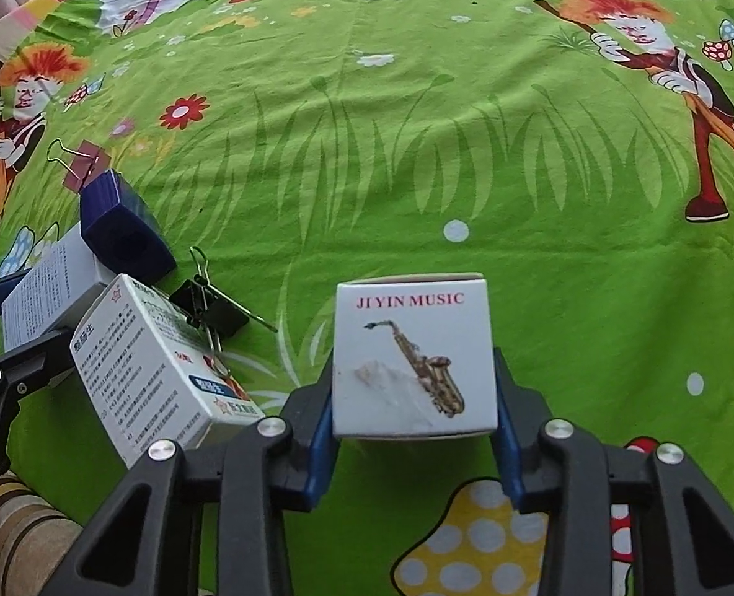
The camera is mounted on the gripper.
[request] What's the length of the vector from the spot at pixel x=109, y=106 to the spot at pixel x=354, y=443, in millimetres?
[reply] 308 mm.
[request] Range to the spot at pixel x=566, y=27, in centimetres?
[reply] 18.8 cm.
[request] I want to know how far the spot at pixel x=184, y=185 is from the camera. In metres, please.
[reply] 0.180 m.
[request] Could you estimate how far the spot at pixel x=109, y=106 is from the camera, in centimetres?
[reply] 23.1 cm.
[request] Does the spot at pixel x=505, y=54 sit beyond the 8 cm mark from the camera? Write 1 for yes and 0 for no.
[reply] 1
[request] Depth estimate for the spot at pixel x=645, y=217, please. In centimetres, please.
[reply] 13.5 cm.
